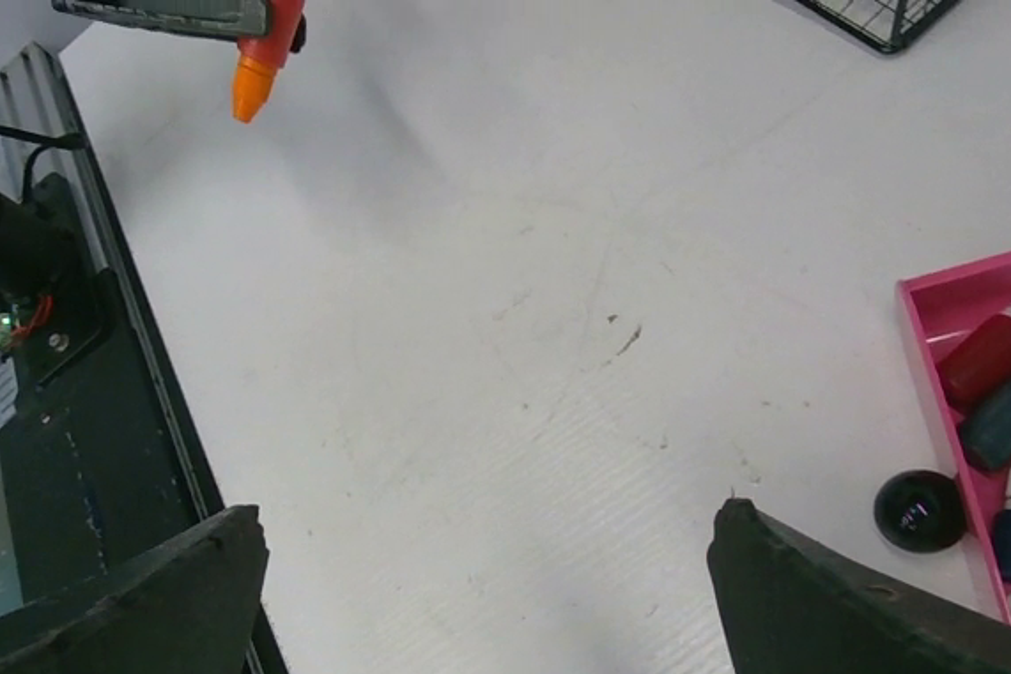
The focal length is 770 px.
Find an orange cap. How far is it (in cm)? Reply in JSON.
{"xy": [255, 71], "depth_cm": 32.4}
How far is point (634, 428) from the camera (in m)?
0.351
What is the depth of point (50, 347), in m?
0.543
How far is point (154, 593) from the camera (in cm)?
10.1
